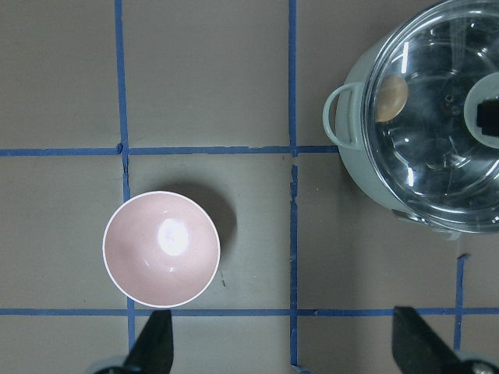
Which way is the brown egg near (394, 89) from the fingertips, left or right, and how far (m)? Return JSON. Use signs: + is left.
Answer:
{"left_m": -0.154}
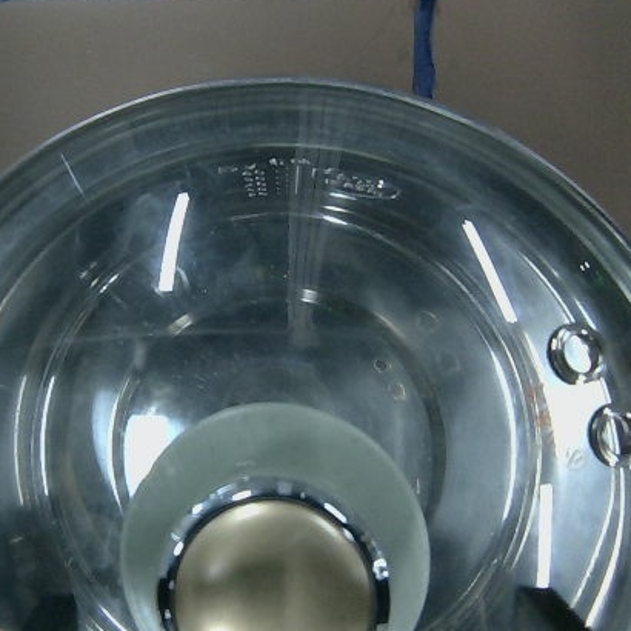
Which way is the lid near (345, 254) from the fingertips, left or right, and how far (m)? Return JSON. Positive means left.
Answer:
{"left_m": -0.028}
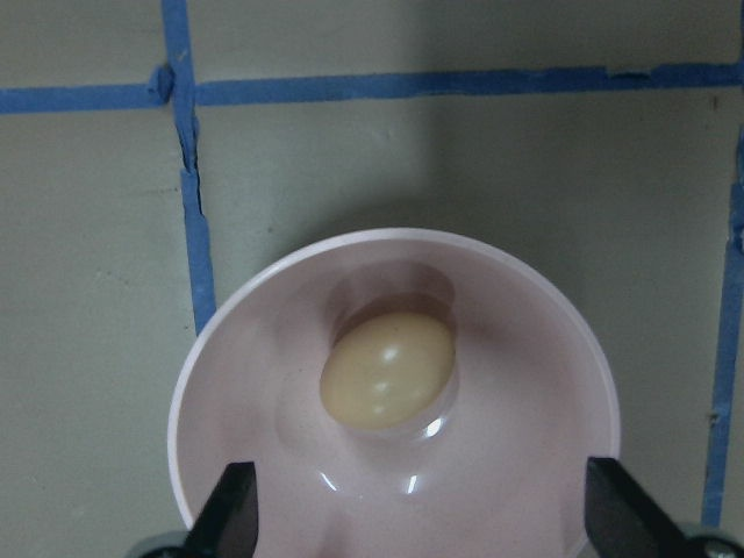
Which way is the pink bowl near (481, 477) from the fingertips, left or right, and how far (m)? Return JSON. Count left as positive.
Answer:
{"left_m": -0.031}
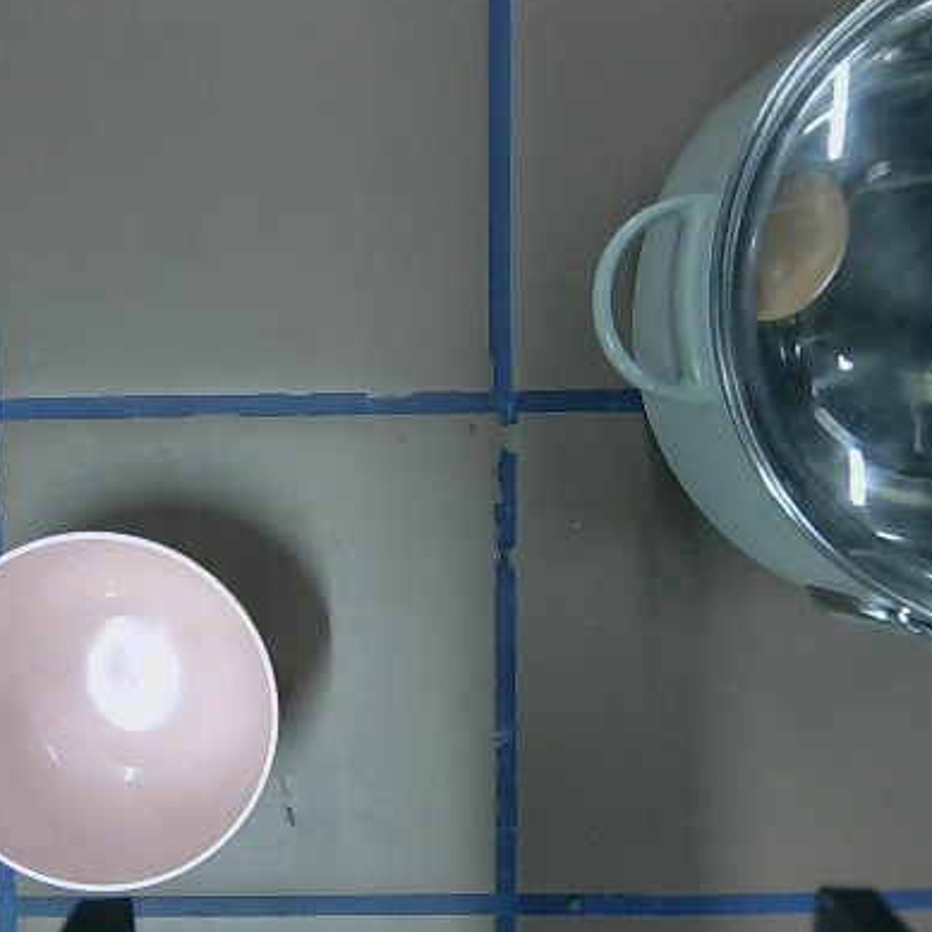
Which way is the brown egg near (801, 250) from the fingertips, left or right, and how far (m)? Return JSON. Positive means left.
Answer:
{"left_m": -0.147}
